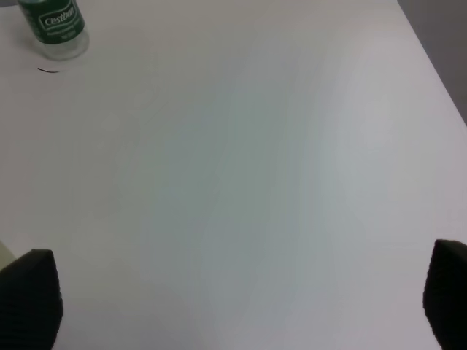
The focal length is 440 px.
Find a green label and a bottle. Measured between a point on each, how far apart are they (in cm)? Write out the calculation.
Green label: pixel (50, 21), depth ~ 45.0 cm
Bottle: pixel (56, 46), depth ~ 47.6 cm
Offset in the image plane ~ 1.8 cm
Depth offset = 47.6 - 45.0 = 2.6 cm
Distance = sqrt(offset in the image plane**2 + depth offset**2) = sqrt(1.8**2 + 2.6**2) = 3.2 cm
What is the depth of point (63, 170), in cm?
39.7
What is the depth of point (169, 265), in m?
0.348
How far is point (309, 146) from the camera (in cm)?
42.7
